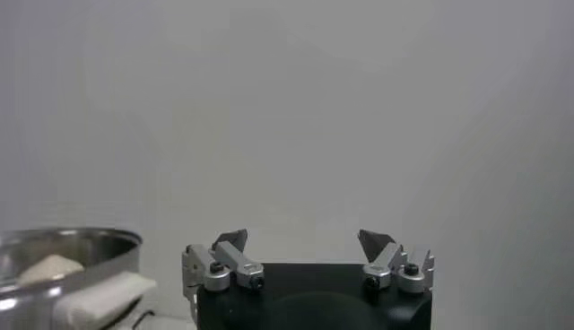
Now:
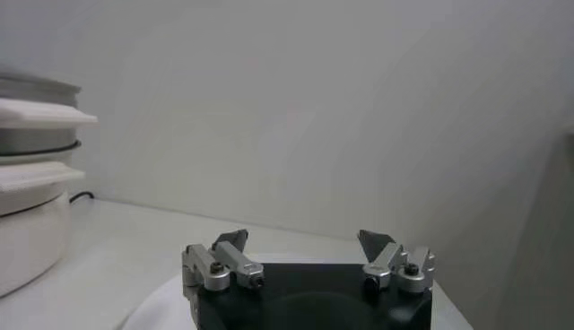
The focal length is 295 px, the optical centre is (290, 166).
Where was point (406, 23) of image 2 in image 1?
[441, 116]
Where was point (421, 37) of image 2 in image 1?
[459, 126]
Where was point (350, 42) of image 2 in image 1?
[385, 141]
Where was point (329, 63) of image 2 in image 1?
[367, 164]
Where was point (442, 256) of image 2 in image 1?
out of view
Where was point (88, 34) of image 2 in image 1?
[146, 164]
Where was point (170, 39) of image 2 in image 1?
[215, 159]
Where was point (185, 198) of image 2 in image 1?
hidden
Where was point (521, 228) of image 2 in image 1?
out of view
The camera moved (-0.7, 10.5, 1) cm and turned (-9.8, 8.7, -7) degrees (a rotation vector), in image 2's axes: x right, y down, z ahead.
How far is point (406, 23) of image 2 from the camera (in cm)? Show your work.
Match in image 1: (441, 116)
Lens distortion: small
Without the rotation = (441, 116) rotated by (9.8, -8.7, 7) degrees = (400, 83)
Shift in y = 83 − 23 = 60 px
Pixels from centre = 83 − 166 = -83 px
Depth = (focal length × move down − pixels from centre × move ahead) ÷ shift = (295 × 10.5 − (-83) × 1) ÷ 60 = (3097.5 − (-83)) ÷ 60 = 3180.5 ÷ 60 = 53.0 cm
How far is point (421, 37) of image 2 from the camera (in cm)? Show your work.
Match in image 1: (459, 126)
Lens distortion: small
Without the rotation = (459, 126) rotated by (9.8, -8.7, 7) degrees = (414, 96)
Shift in y = 96 − 37 = 59 px
Pixels from centre = 96 − 166 = -70 px
Depth = (focal length × move down − pixels from centre × move ahead) ÷ shift = (295 × 10.5 − (-70) × 1) ÷ 59 = (3097.5 − (-70)) ÷ 59 = 3167.5 ÷ 59 = 53.7 cm
